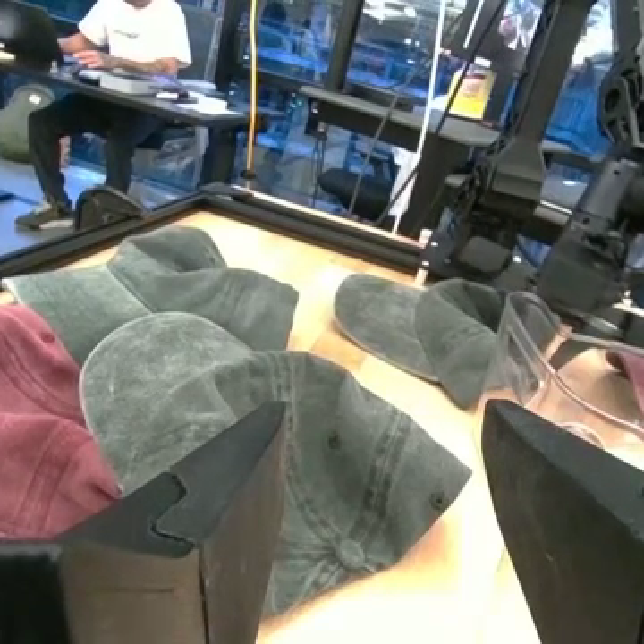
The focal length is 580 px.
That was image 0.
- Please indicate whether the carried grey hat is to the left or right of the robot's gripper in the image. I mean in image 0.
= right
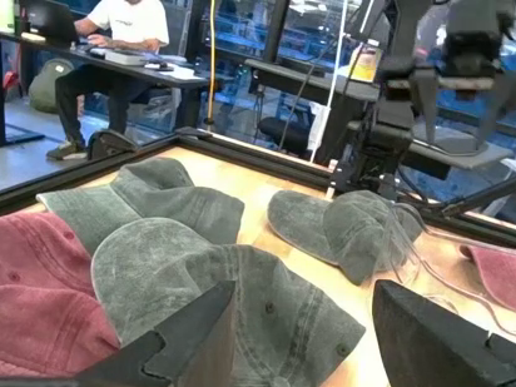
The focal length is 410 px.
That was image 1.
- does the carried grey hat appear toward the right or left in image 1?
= right
